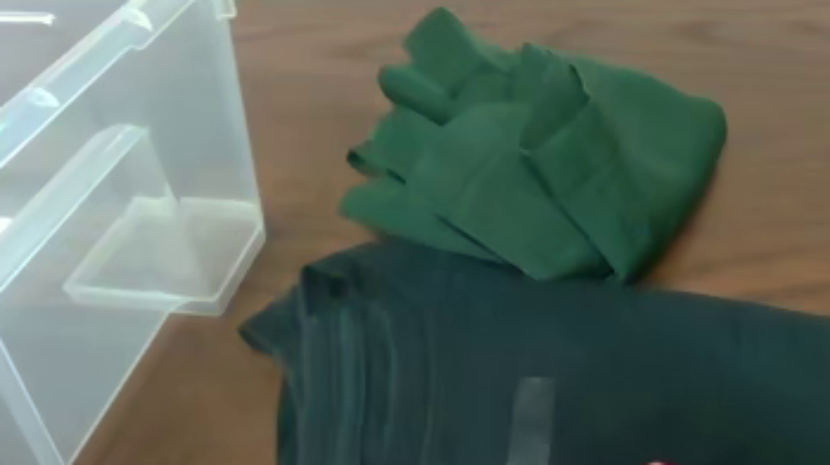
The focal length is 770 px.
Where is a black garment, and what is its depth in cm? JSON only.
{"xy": [492, 390], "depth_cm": 25.0}
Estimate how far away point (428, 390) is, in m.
0.252
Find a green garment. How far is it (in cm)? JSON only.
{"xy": [534, 162], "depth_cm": 29.5}
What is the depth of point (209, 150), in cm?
33.4
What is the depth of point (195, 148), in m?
0.324
